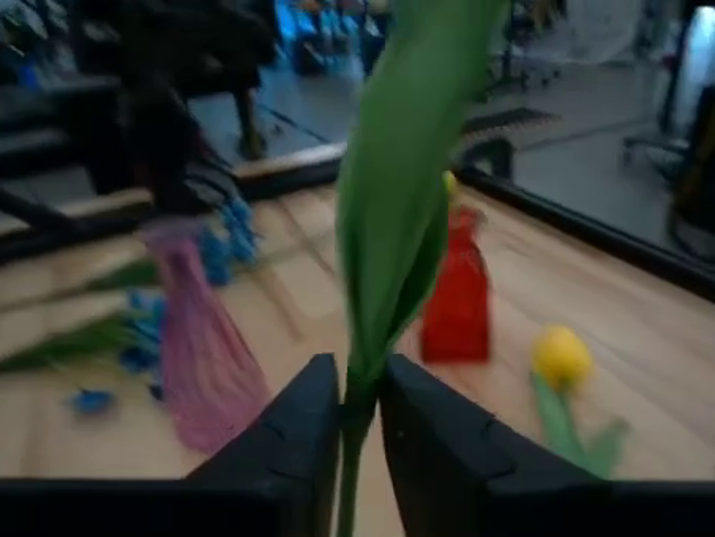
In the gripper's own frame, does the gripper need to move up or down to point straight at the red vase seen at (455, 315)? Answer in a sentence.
You'd move down.
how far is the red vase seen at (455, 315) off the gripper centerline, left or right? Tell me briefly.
Looks like 8.8 cm to the right.
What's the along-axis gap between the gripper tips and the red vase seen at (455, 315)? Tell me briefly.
23.4 cm forward.
